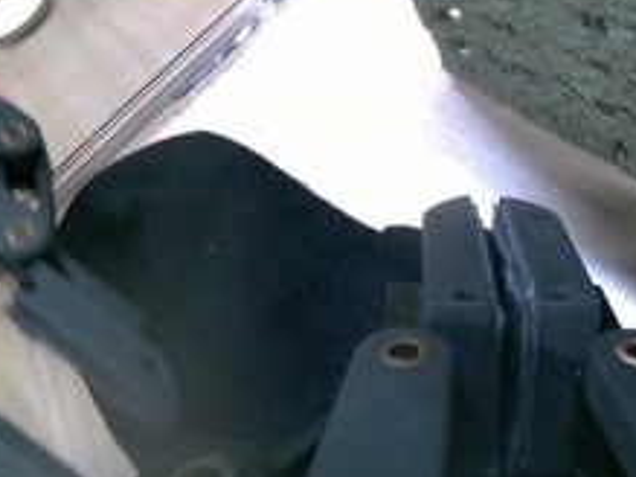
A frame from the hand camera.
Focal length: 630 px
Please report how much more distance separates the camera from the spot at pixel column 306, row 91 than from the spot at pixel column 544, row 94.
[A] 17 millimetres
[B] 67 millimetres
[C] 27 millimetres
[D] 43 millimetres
B

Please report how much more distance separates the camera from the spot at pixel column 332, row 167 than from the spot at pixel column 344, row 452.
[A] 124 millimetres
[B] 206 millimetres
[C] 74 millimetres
A

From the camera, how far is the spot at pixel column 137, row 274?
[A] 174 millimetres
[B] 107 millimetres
A

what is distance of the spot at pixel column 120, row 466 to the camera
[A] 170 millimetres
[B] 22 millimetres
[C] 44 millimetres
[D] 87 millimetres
A

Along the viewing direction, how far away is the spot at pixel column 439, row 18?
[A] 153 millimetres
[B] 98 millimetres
A

